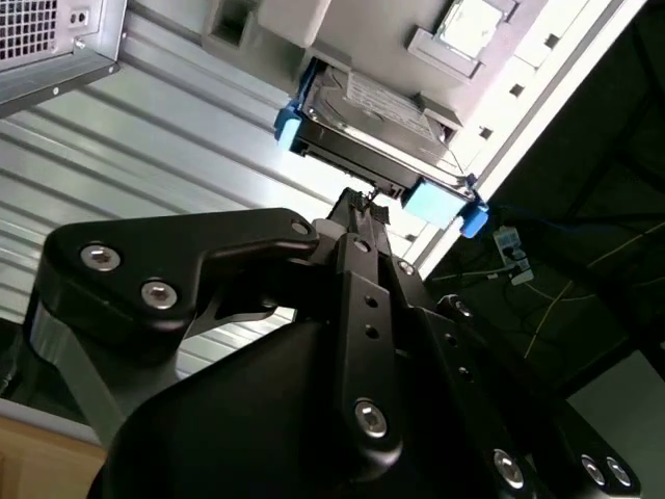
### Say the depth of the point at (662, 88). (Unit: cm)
Roughly 106 centimetres from the viewpoint.

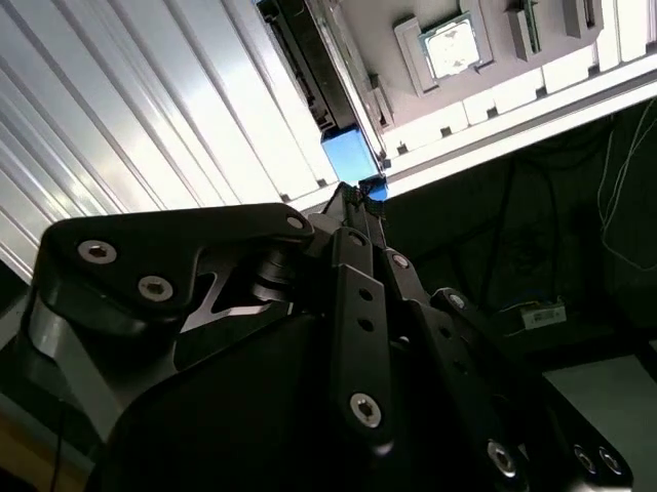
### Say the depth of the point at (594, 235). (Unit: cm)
Roughly 131 centimetres from the viewpoint.

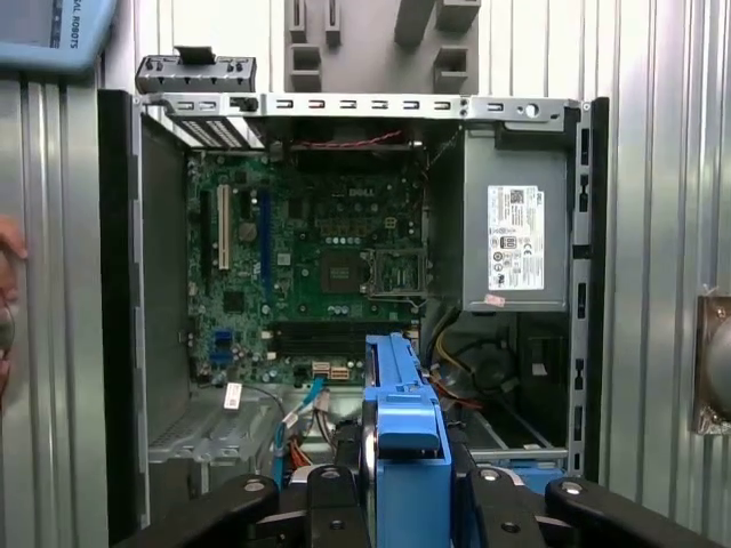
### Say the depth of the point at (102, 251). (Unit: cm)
Roughly 31 centimetres from the viewpoint.

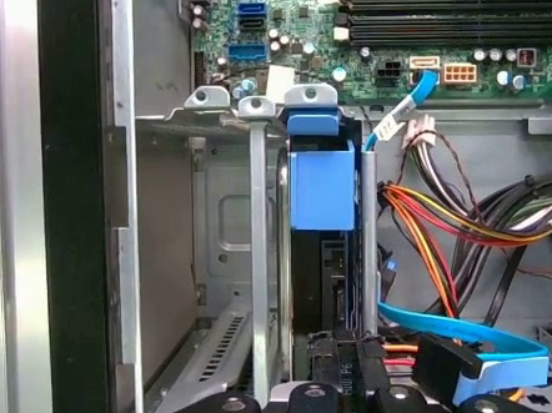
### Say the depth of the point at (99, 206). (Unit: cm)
Roughly 15 centimetres from the viewpoint.

